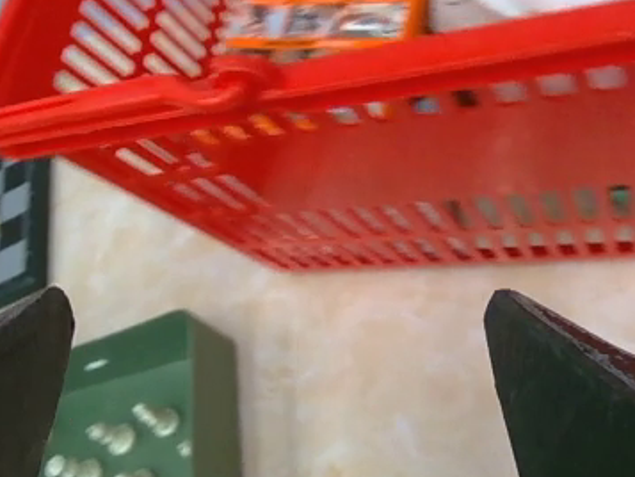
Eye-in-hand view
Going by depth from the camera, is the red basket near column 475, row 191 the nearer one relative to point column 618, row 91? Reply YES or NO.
NO.
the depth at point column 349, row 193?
336 mm.
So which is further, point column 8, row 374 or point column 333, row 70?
Point column 333, row 70.
